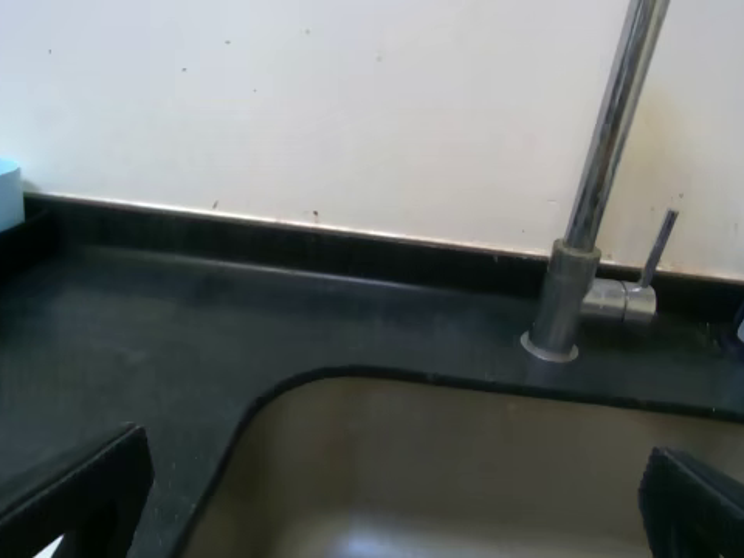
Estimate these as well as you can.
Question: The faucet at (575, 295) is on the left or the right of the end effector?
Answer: right

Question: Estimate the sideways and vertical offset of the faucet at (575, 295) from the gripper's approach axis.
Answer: right by 136 millimetres, down by 121 millimetres

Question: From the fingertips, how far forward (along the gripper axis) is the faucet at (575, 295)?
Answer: 281 millimetres

